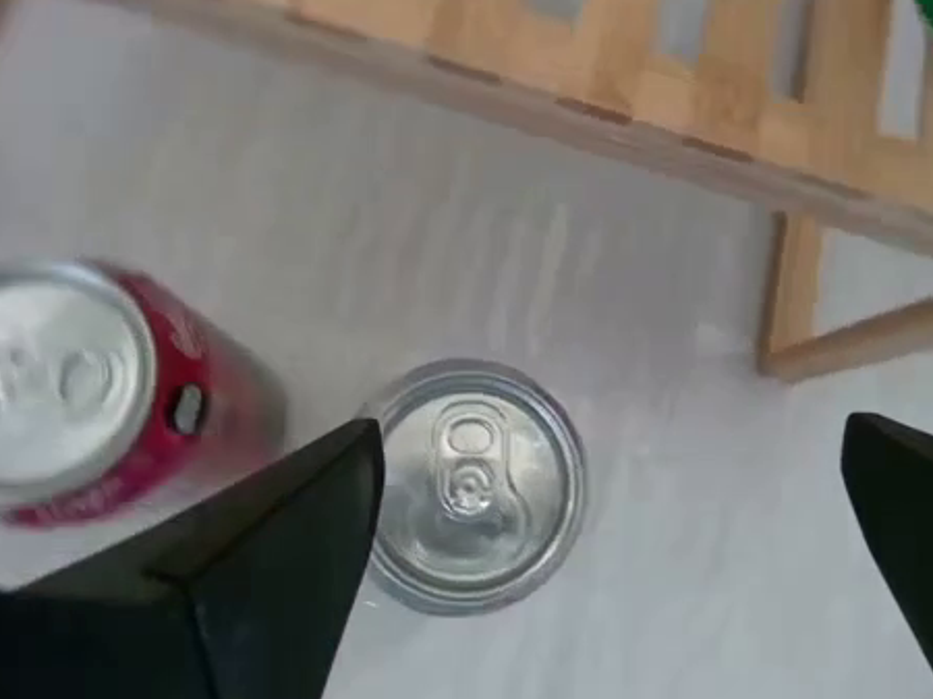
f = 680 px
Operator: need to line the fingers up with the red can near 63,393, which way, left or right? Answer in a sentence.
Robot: With the gripper as reference, the red can near 63,393 sits to the left.
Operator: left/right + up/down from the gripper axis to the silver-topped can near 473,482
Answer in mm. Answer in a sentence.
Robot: The sideways and vertical offset from the gripper's axis to the silver-topped can near 473,482 is 27 millimetres left and 30 millimetres down.
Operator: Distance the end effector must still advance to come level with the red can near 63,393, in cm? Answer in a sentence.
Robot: Along the gripper's pointing direction, the red can near 63,393 lies ahead of the fingertips by 3.4 centimetres.
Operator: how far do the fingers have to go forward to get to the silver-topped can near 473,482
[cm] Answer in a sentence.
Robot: Only counting the approach direction, the silver-topped can near 473,482 is forward of the fingertip plane by 4.0 centimetres.
